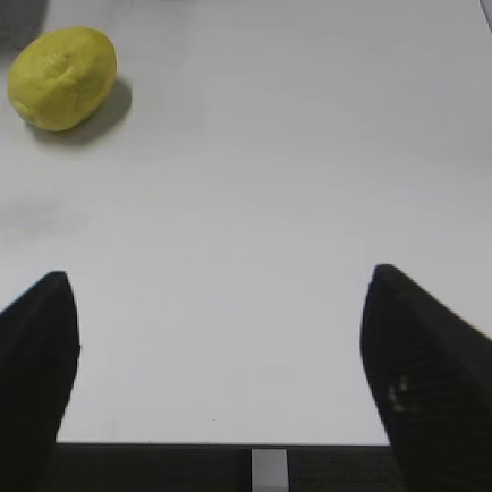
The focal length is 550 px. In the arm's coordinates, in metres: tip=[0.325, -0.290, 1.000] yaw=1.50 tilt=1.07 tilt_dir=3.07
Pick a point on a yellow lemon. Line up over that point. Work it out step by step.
Yellow lemon: pixel (60, 77)
Spot straight below the gripper: below the picture
Error right in the picture ~ -0.118 m
Error up in the picture ~ 0.276 m
Picture right, in the arm's axes = (cos(yaw), sin(yaw)) = (cos(1.50), sin(1.50)) = (0.071, 0.997)
Picture up, in the arm's axes = (-sin(yaw), cos(yaw)) = (-0.997, 0.071)
Move = error right * picture right + error up * picture up = -0.118 * (0.071, 0.997) + 0.276 * (-0.997, 0.071) = (-0.284, -0.098) m
Goal = tip + move = (0.325, -0.290) + (-0.284, -0.098) = (0.041, -0.388) m
Distance to move = sqrt((-0.284)**2 + (-0.098)**2) = 0.300 m
Lined up already (within 0.02 m)? 0.300 >= 0.02, so no
